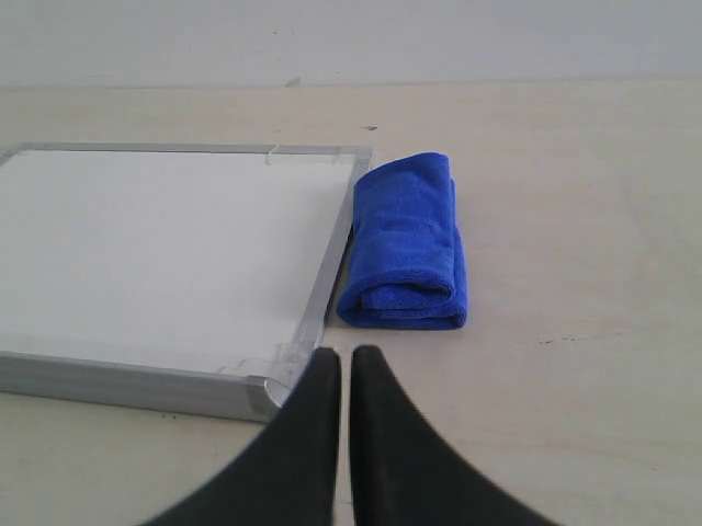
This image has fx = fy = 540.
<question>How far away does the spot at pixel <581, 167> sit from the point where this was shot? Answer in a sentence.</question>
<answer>The spot at pixel <581, 167> appears at a camera distance of 47.7 centimeters.</answer>
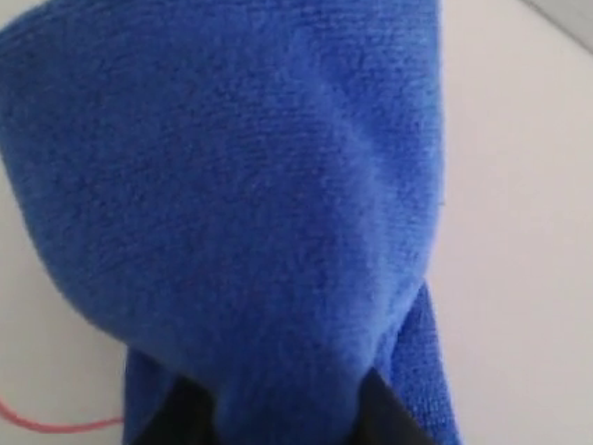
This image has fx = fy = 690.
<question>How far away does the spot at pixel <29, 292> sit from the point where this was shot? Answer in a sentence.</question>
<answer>The spot at pixel <29, 292> appears at a camera distance of 14.0 centimeters.</answer>
